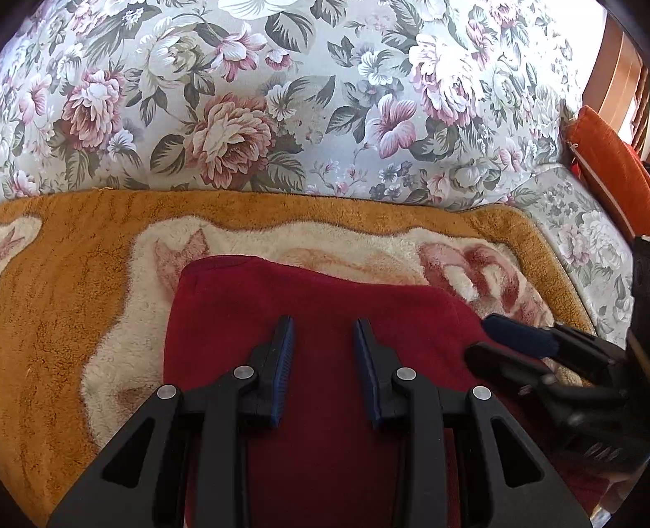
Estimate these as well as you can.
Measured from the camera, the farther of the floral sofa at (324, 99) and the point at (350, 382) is the floral sofa at (324, 99).
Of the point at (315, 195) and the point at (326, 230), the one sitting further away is the point at (315, 195).
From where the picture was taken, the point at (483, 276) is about 0.21 m away.
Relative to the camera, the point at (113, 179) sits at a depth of 0.17 m.
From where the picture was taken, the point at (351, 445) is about 0.08 m away.
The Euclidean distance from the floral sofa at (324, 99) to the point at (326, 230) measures 0.12 m.
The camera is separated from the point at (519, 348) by 0.12 m.
